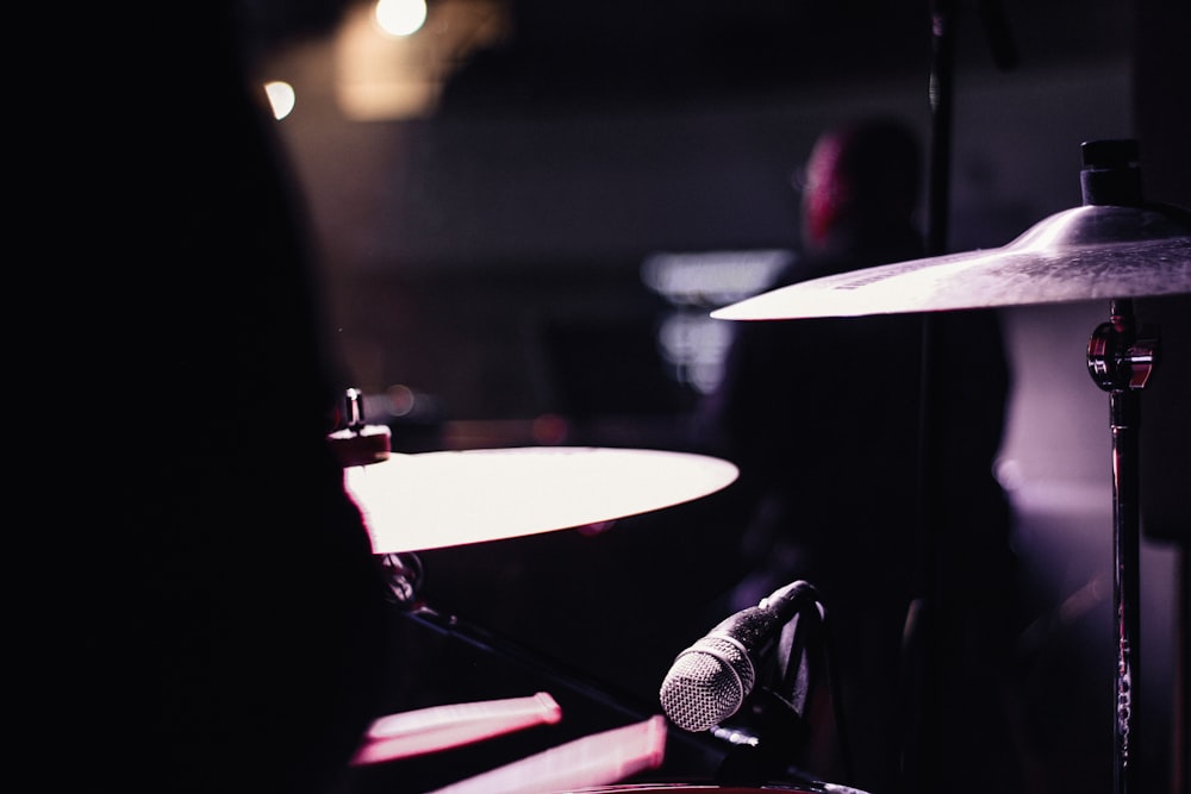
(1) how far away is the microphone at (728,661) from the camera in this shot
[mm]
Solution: Along the camera's viewing axis, the microphone at (728,661) is 816mm out.
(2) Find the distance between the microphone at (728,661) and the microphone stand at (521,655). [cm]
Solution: The 3D distance between the microphone at (728,661) and the microphone stand at (521,655) comes to 15.2cm.
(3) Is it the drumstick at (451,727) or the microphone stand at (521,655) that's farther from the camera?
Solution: For the drumstick at (451,727) versus the microphone stand at (521,655), the deeper object is the drumstick.
